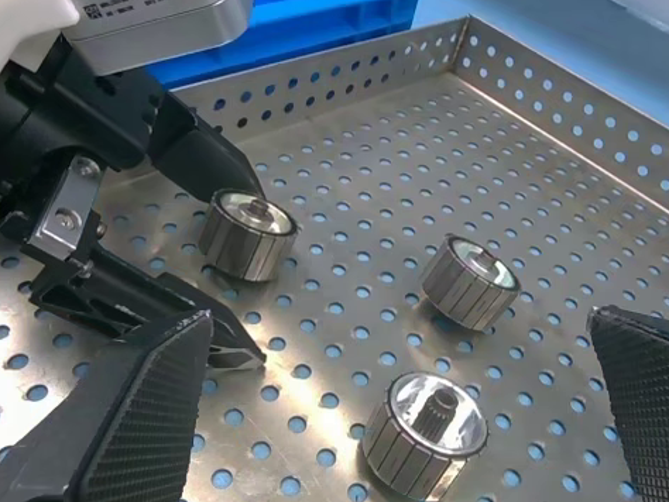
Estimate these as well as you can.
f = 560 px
From the viewpoint of this photo, pixel (x=572, y=485) is 198 mm away.
The camera sees pixel (x=16, y=399) at a depth of 181 mm.
The depth of pixel (x=304, y=154) is 308 mm.
